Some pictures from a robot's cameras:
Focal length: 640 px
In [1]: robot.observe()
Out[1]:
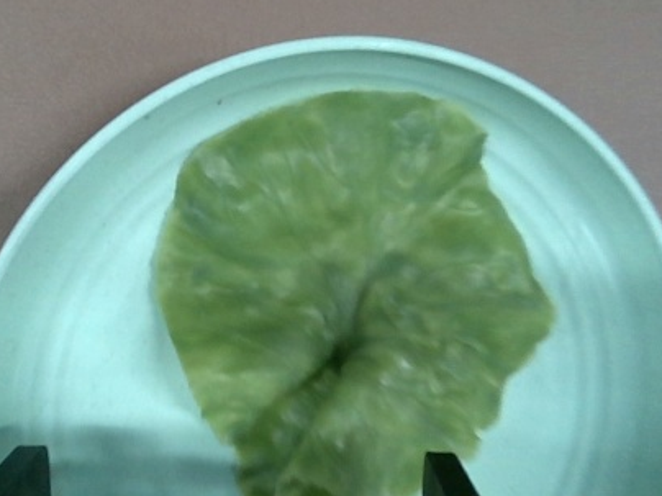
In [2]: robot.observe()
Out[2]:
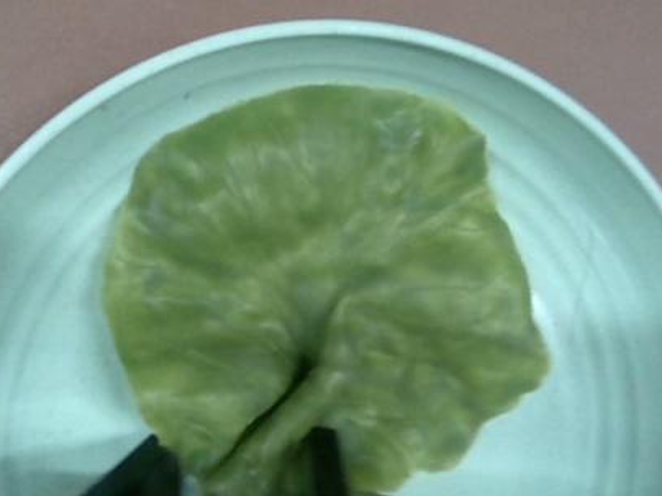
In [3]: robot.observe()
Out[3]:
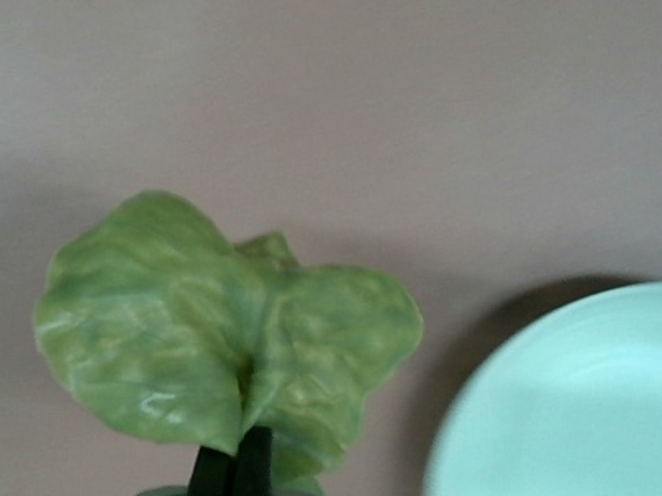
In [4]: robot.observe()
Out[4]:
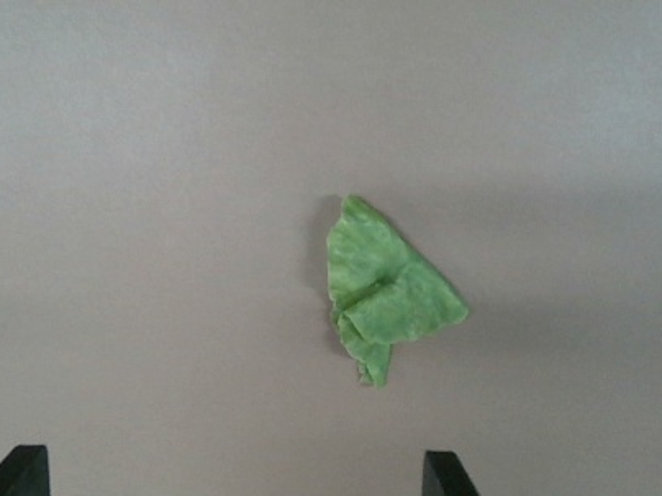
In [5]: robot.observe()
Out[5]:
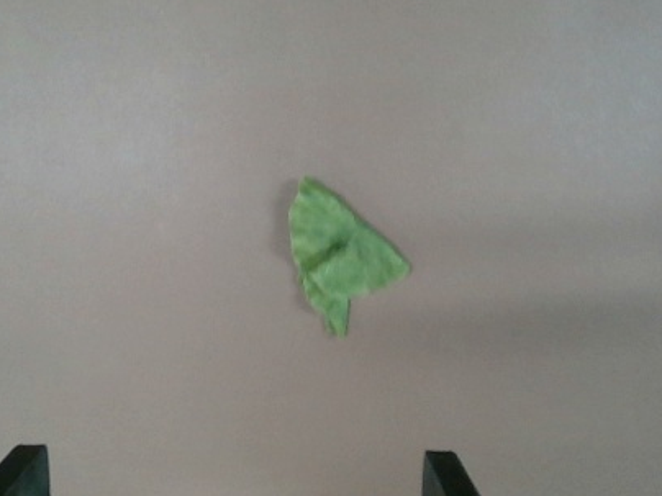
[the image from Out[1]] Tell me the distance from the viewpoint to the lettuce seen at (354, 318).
0.178 m

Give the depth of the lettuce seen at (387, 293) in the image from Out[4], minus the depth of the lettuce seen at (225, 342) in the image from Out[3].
0.314 m

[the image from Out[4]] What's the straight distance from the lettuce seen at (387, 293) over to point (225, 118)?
0.169 m

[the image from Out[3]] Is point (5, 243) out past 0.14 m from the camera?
yes

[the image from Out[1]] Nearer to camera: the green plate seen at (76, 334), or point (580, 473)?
the green plate seen at (76, 334)

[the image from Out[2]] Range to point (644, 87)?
0.191 m

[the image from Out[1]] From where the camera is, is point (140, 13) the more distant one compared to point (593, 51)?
no

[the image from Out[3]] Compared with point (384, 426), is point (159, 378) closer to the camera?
yes

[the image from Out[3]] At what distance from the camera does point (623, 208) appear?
0.315 m

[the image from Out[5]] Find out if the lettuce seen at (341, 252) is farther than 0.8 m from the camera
no

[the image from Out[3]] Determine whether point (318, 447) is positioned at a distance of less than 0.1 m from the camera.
no

